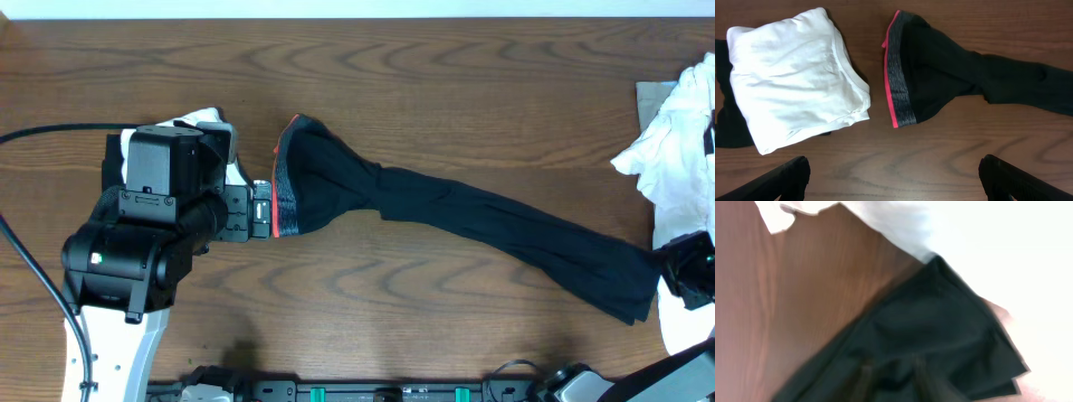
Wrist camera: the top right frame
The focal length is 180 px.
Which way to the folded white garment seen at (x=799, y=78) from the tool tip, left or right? left
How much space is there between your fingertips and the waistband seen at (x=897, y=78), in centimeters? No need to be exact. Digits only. 28
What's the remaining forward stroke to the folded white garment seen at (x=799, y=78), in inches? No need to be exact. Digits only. 9
